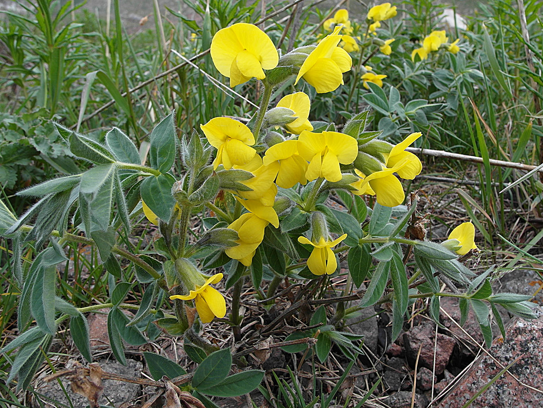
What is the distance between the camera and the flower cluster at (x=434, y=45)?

56.2 cm

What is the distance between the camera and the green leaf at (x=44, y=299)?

26.0 cm

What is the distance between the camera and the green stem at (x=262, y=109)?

27.2 cm

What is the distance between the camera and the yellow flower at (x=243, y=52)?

26.5 cm

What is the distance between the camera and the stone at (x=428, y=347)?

35.4 cm

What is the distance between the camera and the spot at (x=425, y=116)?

45.5 cm

